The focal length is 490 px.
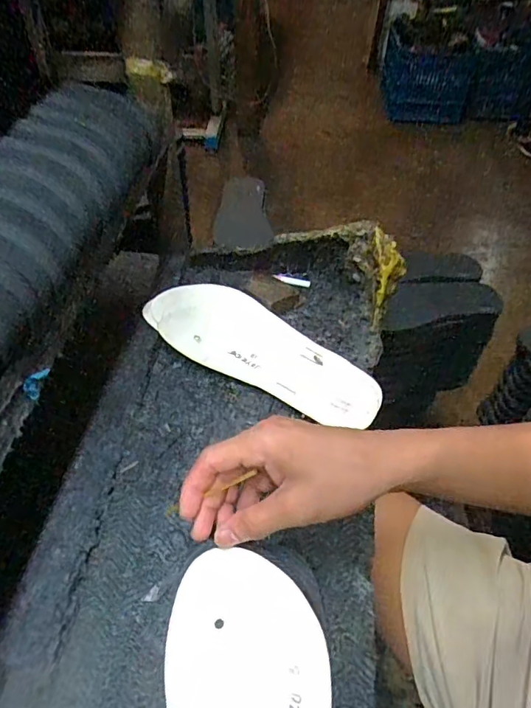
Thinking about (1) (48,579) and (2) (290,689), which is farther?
(1) (48,579)

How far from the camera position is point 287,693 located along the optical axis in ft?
0.983

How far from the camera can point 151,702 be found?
354mm

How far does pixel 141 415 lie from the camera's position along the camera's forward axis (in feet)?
1.703

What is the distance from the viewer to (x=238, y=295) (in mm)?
625

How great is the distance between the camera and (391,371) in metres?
0.583

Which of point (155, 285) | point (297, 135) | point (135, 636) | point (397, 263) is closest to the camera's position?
point (135, 636)

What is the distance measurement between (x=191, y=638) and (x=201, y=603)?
0.021 metres

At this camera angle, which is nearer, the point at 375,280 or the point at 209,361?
the point at 209,361

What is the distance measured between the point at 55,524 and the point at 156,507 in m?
0.088

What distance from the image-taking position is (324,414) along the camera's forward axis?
51.6cm

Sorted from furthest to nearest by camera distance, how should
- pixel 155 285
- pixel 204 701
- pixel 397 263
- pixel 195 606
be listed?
pixel 155 285 > pixel 397 263 > pixel 195 606 > pixel 204 701

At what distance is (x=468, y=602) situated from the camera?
478 millimetres

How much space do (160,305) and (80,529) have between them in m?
0.278

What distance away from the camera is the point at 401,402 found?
1.900 ft

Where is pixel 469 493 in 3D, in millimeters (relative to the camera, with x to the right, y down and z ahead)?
(143, 98, 345)

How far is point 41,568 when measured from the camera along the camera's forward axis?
40.7 cm

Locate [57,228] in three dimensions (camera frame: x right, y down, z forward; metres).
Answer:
(-0.258, -0.155, 0.608)

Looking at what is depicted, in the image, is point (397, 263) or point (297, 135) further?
point (397, 263)

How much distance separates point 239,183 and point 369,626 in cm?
48.2

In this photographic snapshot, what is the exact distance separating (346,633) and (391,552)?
0.163 metres

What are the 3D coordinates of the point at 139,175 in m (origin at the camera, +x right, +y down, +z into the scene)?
(-0.150, -0.213, 0.587)

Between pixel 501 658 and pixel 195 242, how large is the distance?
566 millimetres
